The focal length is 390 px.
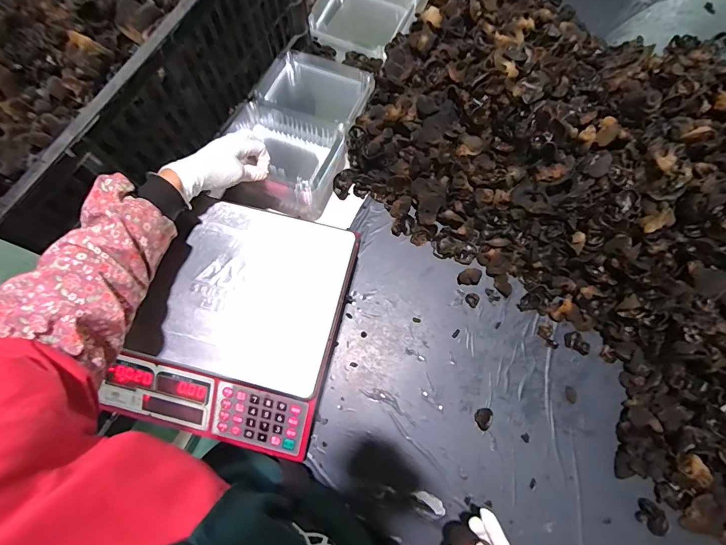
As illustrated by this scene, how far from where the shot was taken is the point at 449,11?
657mm

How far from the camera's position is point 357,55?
2.249 ft

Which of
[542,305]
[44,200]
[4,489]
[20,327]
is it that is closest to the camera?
[4,489]

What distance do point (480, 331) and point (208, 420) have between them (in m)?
0.41

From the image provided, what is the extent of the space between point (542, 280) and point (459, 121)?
27.4cm

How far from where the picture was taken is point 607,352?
57.1cm

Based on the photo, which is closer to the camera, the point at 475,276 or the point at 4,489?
the point at 4,489

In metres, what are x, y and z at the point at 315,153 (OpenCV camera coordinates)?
(-0.076, -0.189, 0.612)

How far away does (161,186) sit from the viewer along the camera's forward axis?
449 millimetres

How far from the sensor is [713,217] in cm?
47.2

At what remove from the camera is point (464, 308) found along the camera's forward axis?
594 mm

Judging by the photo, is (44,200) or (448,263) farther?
(448,263)

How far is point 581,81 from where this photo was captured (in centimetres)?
56.1

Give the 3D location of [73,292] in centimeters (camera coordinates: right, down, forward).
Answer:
(-26.3, 1.8, 35.3)

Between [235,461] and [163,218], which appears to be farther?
[235,461]

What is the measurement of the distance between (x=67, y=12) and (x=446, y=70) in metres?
0.48

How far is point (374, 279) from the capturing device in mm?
608

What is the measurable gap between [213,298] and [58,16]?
1.163 ft

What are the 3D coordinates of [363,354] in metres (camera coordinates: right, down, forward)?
(0.002, 0.122, 0.577)

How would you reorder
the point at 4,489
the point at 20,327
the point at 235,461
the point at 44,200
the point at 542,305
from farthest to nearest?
the point at 542,305, the point at 235,461, the point at 44,200, the point at 20,327, the point at 4,489

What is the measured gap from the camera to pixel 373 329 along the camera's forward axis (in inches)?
23.13

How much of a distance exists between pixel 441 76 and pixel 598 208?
0.979 feet

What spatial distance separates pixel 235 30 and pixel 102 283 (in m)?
0.40
